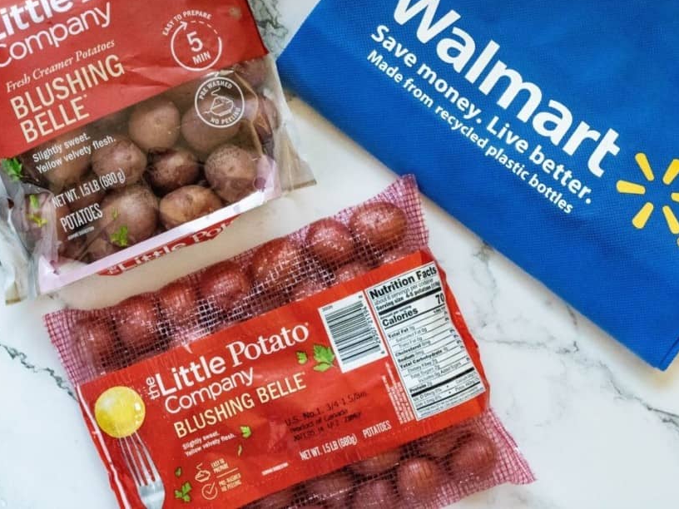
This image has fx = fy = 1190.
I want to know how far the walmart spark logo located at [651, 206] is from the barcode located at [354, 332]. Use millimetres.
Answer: 207 mm
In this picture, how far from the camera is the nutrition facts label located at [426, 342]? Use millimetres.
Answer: 739 mm
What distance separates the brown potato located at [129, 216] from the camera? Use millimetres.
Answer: 719 mm
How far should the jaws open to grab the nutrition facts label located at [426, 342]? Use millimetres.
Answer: 43 mm
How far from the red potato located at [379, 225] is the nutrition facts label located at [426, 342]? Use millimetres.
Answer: 78 mm
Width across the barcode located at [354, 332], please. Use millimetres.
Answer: 30 mm
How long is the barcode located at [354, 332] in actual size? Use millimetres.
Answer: 43 mm
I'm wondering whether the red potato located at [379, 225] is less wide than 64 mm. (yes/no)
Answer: yes
